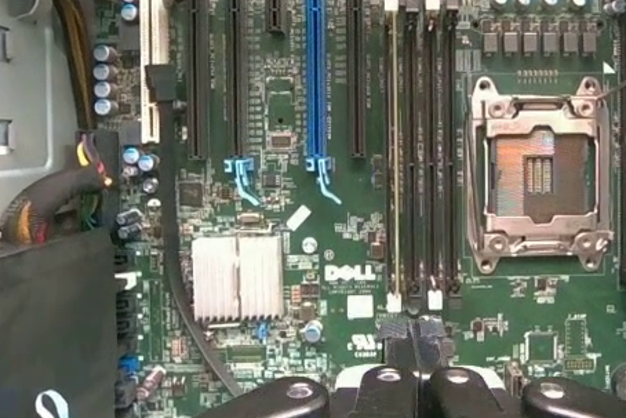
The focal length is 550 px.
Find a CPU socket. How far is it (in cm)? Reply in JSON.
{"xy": [538, 166], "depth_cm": 28.5}
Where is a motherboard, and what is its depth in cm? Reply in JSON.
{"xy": [408, 141], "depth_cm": 28.3}
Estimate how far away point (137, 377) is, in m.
0.284
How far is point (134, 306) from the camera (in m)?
0.282
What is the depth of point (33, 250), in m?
0.201
